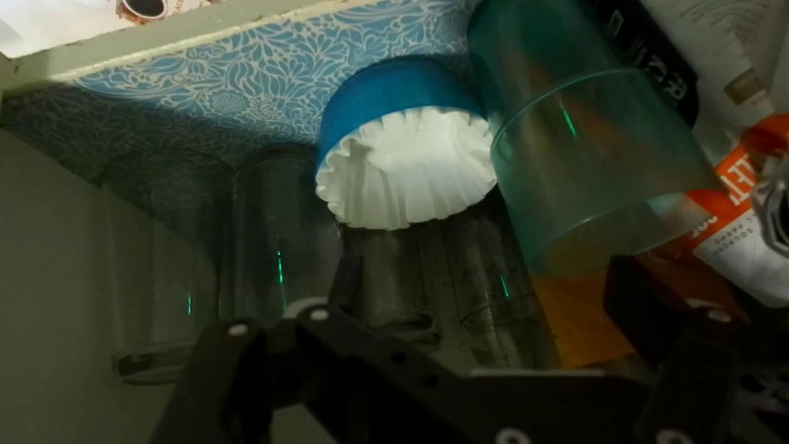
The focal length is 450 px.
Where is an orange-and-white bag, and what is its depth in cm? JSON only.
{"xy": [739, 203], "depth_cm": 20.4}
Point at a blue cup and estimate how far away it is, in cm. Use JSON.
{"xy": [395, 92], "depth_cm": 24.1}
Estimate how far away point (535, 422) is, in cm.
7.7
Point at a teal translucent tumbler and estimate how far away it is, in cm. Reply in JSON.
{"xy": [592, 148], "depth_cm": 18.9}
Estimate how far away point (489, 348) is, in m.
0.331
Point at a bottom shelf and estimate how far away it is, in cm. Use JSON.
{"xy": [203, 81], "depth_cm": 24.6}
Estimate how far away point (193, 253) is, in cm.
30.0
